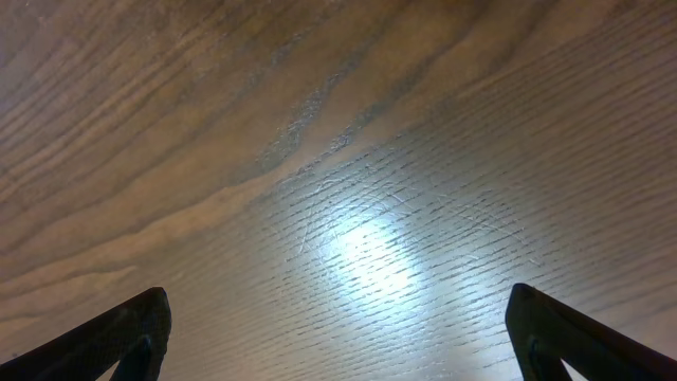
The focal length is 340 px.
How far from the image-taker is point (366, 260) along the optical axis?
0.20 m

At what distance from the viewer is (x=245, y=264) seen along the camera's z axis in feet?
0.69

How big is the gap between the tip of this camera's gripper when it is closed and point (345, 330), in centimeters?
13.7

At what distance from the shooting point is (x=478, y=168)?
0.17 metres

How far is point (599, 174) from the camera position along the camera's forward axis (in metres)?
0.16

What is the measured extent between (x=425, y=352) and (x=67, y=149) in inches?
9.76

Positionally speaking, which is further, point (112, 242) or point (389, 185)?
point (112, 242)

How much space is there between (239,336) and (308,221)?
4.16 inches

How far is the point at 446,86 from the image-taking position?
15.6 centimetres

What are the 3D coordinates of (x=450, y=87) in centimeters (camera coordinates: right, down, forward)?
(5.2, -4.6, 15.6)

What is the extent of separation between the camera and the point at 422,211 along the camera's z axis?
18.1 cm

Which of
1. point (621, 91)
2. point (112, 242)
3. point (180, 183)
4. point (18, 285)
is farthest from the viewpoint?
point (18, 285)

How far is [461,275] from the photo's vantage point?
19.3 cm

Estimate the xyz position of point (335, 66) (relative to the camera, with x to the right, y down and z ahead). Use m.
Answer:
(0.000, -0.057, 0.159)

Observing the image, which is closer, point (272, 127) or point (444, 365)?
point (272, 127)

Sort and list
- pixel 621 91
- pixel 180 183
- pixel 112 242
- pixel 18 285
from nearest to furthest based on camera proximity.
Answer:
pixel 621 91 < pixel 180 183 < pixel 112 242 < pixel 18 285

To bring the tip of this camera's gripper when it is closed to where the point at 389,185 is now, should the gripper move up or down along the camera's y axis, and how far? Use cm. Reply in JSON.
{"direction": "up", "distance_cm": 3.7}

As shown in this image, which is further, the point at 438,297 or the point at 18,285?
the point at 18,285

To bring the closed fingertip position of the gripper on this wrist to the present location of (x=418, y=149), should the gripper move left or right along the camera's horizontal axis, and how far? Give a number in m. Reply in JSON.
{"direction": "right", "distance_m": 0.041}

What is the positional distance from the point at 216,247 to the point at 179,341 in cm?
9.2

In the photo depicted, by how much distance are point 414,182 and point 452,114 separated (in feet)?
0.12

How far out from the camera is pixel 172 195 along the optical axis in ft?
0.65

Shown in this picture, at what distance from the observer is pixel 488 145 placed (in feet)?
0.54

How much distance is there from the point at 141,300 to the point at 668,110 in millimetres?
212

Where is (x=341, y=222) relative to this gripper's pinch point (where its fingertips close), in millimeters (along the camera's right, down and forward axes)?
(3, -16, 95)

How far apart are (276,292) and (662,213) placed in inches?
8.22

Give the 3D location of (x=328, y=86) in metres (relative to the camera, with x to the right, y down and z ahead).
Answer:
(-0.003, -0.049, 0.163)
